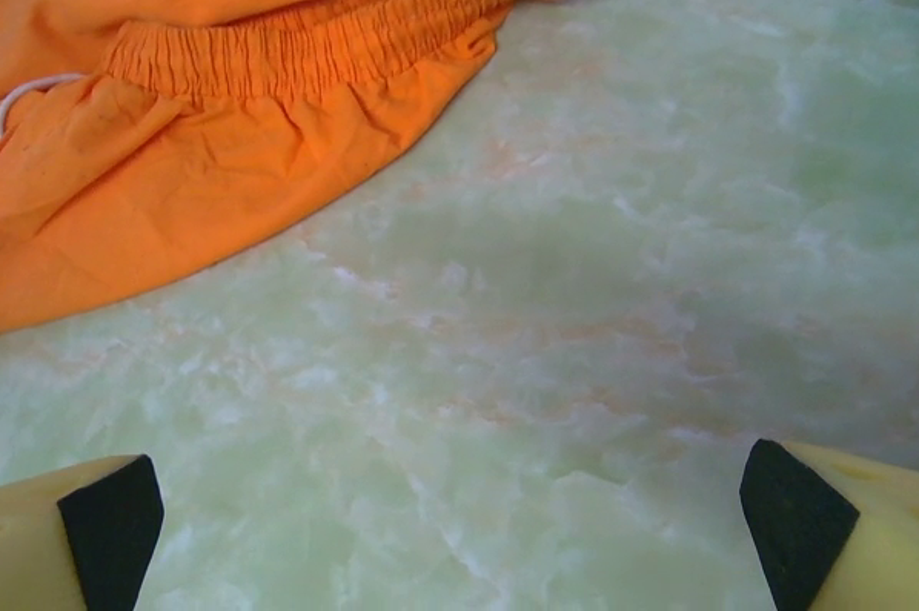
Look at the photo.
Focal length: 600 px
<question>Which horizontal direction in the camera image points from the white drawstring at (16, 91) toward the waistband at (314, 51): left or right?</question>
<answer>right</answer>
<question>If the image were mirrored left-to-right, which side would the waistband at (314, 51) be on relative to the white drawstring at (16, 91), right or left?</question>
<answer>left</answer>
